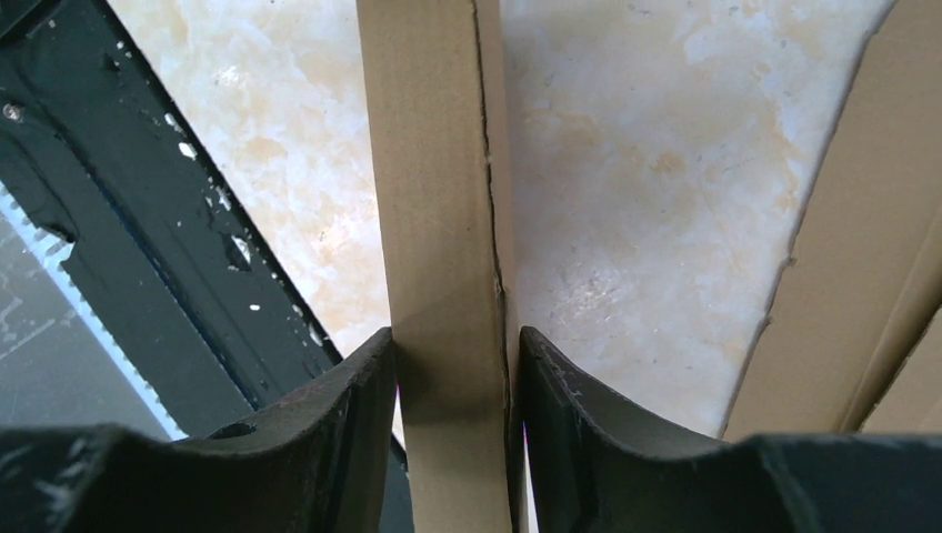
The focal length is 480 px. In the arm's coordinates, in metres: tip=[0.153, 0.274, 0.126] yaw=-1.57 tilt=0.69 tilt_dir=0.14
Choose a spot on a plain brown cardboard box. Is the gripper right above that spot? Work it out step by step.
Plain brown cardboard box: pixel (854, 304)
Where the gripper would land: (458, 335)
Gap right in the picture ≈ 0.187 m
Gap up in the picture ≈ -0.013 m (measured in the arm's xy plane; from this camera angle, the point appears above the landing spot)
Picture right, in the arm's axes = (cos(yaw), sin(yaw)) = (cos(-1.57), sin(-1.57)) = (0.001, -1.000)
Picture up, in the arm's axes = (-sin(yaw), cos(yaw)) = (1.000, 0.001)
Move = gap right · picture right + gap up · picture up = 0.187 · (0.001, -1.000) + (-0.013) · (1.000, 0.001) = (-0.013, -0.187) m
New position = tip + move = (0.153, 0.274) + (-0.013, -0.187) = (0.140, 0.087) m
Distance to move = √((-0.013)² + (-0.187)²) = 0.187 m
Lined up (within 0.02 m)? 0.187 ≥ 0.02, so no
